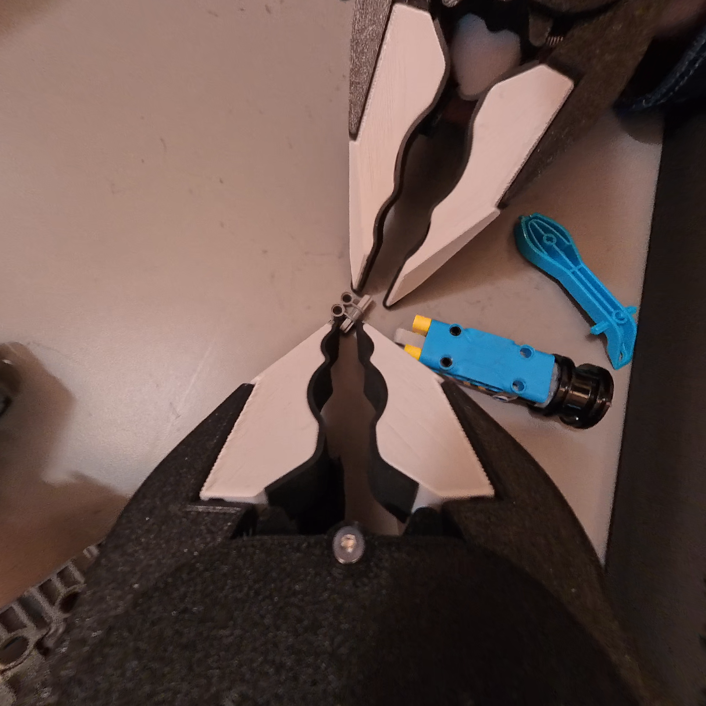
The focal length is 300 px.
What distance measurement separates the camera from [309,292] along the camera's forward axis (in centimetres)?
15.9

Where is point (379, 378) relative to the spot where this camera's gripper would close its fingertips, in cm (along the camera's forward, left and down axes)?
(-5.2, -0.9, 2.3)

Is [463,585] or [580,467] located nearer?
[463,585]

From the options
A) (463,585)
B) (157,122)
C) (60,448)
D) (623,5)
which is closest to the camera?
(463,585)

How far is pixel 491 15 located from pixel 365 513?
198 millimetres

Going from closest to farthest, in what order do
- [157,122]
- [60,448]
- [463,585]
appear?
[463,585] → [60,448] → [157,122]

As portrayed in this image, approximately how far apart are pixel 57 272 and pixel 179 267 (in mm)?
60

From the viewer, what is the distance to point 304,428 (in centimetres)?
7.9

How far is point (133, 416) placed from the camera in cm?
13.9

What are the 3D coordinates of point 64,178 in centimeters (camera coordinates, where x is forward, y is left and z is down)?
(16.4, 16.0, -9.7)

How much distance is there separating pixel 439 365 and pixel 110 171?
0.21 m

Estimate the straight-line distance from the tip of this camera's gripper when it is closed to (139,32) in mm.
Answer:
241

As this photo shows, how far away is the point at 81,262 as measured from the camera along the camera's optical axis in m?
0.15

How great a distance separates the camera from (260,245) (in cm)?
16.4

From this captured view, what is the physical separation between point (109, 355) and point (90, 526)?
7.5 centimetres

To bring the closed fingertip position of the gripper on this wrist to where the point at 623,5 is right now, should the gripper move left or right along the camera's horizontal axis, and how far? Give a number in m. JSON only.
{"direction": "right", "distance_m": 0.080}

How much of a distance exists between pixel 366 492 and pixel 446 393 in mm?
75

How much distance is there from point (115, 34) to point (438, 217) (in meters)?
0.25

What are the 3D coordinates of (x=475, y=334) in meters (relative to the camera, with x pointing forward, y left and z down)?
(0.138, -0.057, -0.008)

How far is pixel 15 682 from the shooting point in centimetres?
7.3

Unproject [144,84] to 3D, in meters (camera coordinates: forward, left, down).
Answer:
(0.183, 0.129, -0.166)

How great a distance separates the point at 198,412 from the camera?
0.14 metres

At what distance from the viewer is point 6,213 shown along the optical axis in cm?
15.7

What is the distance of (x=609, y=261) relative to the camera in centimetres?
17.6

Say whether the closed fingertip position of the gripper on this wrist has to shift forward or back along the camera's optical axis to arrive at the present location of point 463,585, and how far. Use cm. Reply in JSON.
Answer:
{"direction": "back", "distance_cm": 10.6}

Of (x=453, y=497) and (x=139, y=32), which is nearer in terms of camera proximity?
(x=453, y=497)

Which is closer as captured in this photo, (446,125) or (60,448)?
(60,448)
